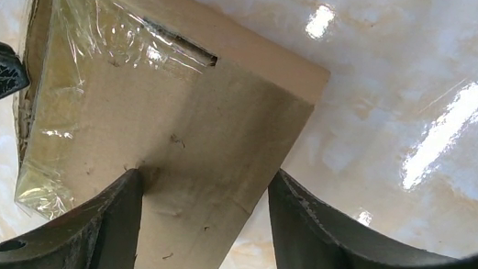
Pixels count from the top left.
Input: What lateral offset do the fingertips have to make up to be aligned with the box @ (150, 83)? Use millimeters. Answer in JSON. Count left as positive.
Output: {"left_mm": 20}
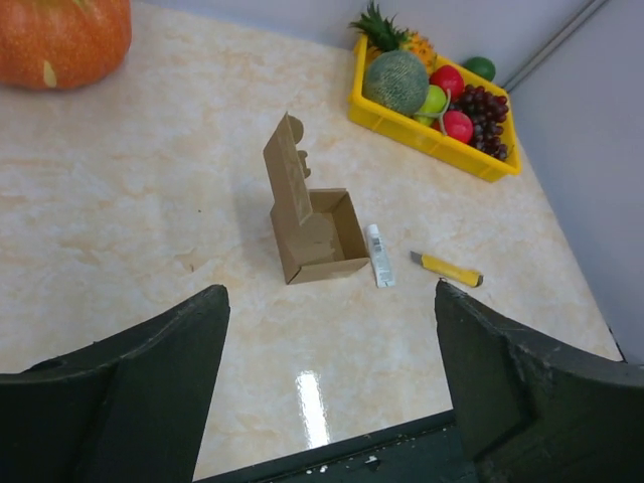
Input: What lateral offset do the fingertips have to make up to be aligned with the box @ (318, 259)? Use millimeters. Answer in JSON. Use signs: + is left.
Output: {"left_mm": 14}
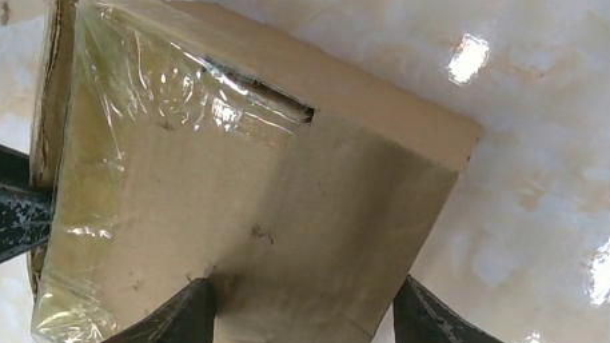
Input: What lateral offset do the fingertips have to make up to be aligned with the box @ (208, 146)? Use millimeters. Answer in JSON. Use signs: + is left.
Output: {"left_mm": 24}
